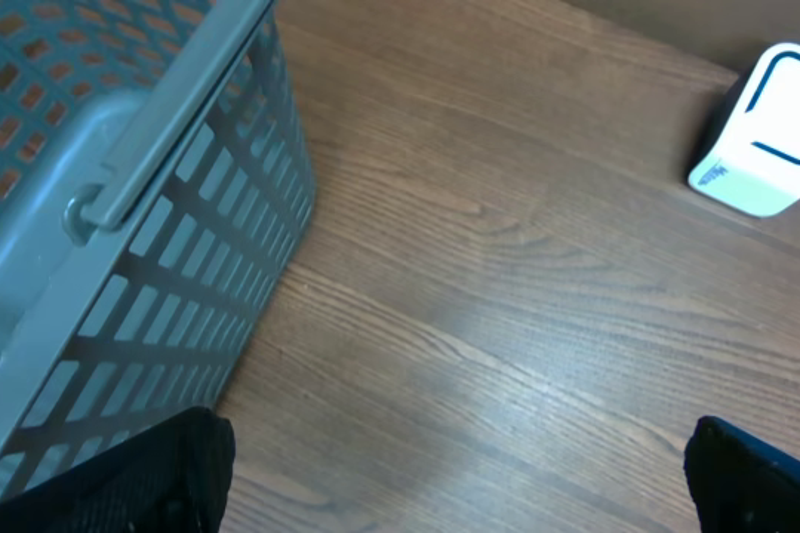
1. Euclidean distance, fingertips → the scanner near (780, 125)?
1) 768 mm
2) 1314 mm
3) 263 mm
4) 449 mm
4
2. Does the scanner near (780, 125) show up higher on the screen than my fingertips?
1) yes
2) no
1
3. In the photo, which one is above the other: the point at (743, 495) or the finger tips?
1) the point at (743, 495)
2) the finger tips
2
